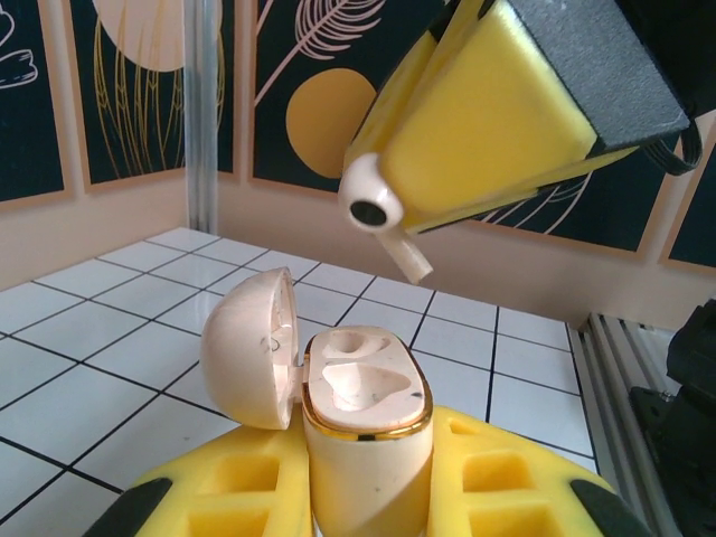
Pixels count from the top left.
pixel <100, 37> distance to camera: 602mm
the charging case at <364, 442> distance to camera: 65mm
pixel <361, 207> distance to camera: 94mm
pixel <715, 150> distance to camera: 591mm
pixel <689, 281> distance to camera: 650mm
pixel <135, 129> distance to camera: 698mm
